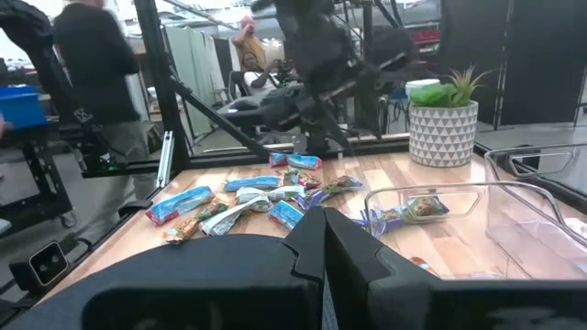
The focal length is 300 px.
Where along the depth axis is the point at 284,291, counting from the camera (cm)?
3.4 cm
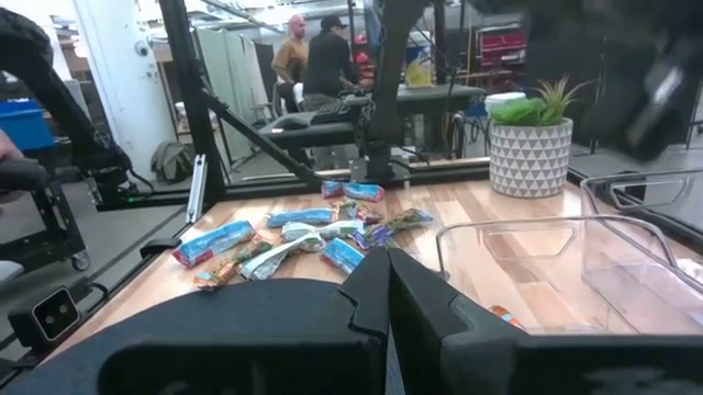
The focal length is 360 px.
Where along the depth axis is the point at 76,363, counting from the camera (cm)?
33.5 cm
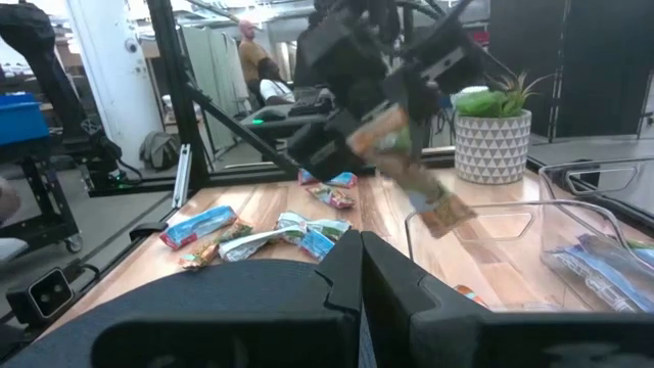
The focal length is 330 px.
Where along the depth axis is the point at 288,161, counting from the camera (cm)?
76.1 cm
